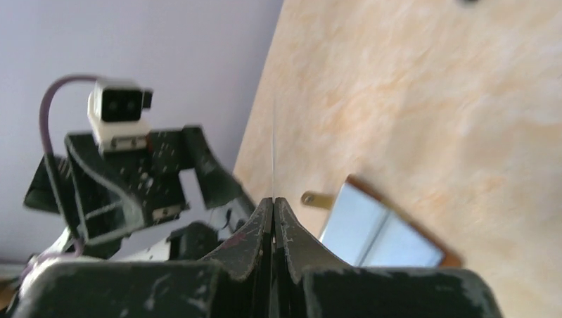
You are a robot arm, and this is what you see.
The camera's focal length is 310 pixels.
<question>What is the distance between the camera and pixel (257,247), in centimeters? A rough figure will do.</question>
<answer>The camera is 8 centimeters from pixel (257,247).</answer>
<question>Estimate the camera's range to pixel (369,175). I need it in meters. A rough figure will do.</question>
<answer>Its depth is about 0.36 meters.</answer>
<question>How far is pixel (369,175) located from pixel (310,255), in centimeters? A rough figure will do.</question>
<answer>~29 centimeters</answer>
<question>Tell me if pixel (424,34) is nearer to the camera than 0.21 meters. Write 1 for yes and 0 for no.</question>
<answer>0</answer>
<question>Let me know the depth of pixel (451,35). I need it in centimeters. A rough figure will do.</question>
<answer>It's 30 centimeters away.</answer>
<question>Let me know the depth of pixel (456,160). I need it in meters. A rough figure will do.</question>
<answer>Depth: 0.27 meters.</answer>
